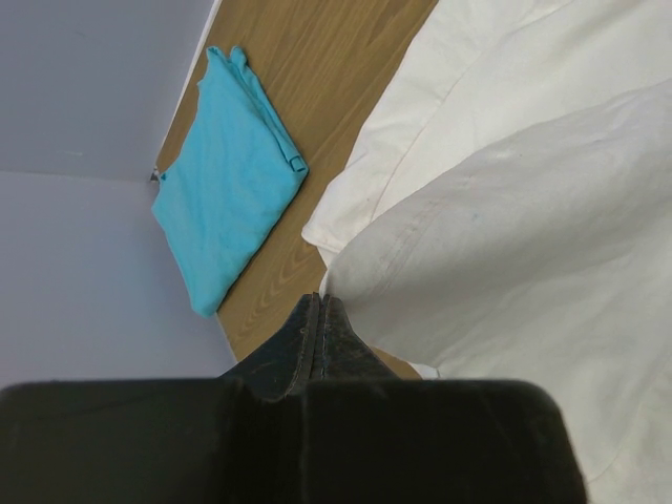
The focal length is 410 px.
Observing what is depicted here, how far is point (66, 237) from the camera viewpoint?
0.532m

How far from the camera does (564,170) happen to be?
0.213 m

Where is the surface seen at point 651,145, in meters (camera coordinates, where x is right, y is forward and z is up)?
(0.149, 0.193, 0.053)

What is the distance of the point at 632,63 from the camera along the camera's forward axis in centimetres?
20.6

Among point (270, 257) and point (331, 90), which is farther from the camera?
point (270, 257)

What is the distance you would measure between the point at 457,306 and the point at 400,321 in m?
0.037

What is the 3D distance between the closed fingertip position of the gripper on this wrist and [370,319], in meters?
0.035

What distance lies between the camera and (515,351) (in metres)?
0.237

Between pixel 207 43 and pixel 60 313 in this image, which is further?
pixel 207 43

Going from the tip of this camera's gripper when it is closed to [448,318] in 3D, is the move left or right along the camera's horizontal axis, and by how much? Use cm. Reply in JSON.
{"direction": "right", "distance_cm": 6.3}

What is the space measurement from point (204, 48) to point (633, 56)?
47.8 cm

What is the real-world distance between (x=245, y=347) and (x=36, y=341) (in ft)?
0.730

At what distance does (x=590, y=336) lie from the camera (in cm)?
21.6

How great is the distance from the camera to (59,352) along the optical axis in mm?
447

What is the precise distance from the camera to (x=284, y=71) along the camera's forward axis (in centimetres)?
40.8

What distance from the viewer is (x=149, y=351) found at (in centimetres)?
50.5

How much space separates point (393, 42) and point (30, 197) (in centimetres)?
51.0

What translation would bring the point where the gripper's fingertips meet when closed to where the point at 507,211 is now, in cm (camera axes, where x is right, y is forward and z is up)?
(9.0, 5.6, 3.9)

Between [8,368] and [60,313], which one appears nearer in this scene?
[8,368]

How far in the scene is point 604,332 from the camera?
0.213 metres

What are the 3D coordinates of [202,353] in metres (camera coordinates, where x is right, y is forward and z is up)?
(-0.181, 0.541, -0.126)

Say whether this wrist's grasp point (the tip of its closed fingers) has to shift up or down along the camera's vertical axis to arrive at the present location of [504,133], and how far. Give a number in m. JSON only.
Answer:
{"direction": "up", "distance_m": 0.092}

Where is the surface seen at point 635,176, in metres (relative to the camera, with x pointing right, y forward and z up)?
(0.144, 0.196, 0.039)

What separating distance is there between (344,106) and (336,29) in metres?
0.069

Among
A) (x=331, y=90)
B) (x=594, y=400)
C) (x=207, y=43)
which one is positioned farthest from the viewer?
(x=207, y=43)

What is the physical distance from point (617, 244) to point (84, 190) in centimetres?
64.7

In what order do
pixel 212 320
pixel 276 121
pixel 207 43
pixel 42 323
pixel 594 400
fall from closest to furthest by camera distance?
pixel 594 400 < pixel 276 121 < pixel 42 323 < pixel 207 43 < pixel 212 320
